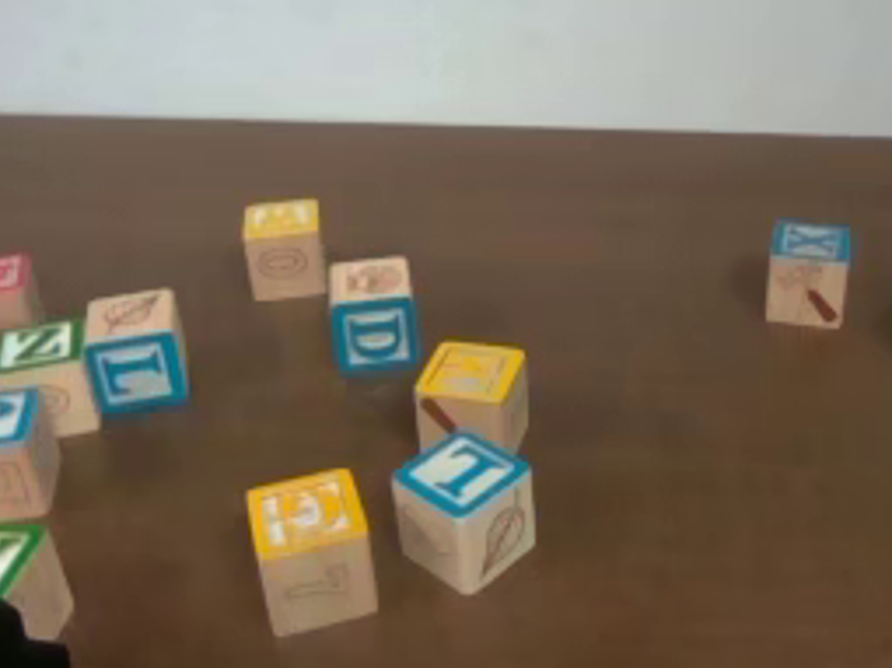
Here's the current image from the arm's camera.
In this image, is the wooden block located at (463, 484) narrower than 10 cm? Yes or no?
yes
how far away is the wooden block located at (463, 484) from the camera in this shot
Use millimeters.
333 mm, roughly.
